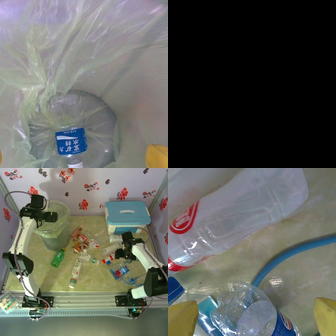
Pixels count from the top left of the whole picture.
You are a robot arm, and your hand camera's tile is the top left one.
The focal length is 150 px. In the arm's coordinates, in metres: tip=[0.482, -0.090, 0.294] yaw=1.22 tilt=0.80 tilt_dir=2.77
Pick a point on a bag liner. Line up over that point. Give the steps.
Bag liner: at (44, 47)
Spot straight below the gripper: (71, 140)
Gap right in the picture ~ -0.032 m
Gap up in the picture ~ 0.100 m
Picture right, in the arm's axes = (cos(yaw), sin(yaw)) = (cos(1.22), sin(1.22)) = (0.344, 0.939)
Picture up, in the arm's axes = (-sin(yaw), cos(yaw)) = (-0.939, 0.344)
Move = gap right * picture right + gap up * picture up = -0.032 * (0.344, 0.939) + 0.100 * (-0.939, 0.344) = (-0.105, 0.004) m
Target = tip + move = (0.482, -0.090) + (-0.105, 0.004) = (0.377, -0.086) m
Distance to move = sqrt((-0.105)**2 + 0.004**2) = 0.105 m
Lined up already (within 0.02 m)? 0.105 >= 0.02, so no
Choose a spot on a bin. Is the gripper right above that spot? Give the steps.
Bin: at (157, 78)
Spot straight below the gripper: (71, 140)
Gap right in the picture ~ 0.095 m
Gap up in the picture ~ 0.068 m
Picture right, in the arm's axes = (cos(yaw), sin(yaw)) = (cos(1.22), sin(1.22)) = (0.344, 0.939)
Picture up, in the arm's axes = (-sin(yaw), cos(yaw)) = (-0.939, 0.344)
Move = gap right * picture right + gap up * picture up = 0.095 * (0.344, 0.939) + 0.068 * (-0.939, 0.344) = (-0.031, 0.113) m
Target = tip + move = (0.482, -0.090) + (-0.031, 0.113) = (0.451, 0.023) m
Distance to move = sqrt((-0.031)**2 + 0.113**2) = 0.117 m
Lined up (within 0.02 m)? 0.117 >= 0.02, so no
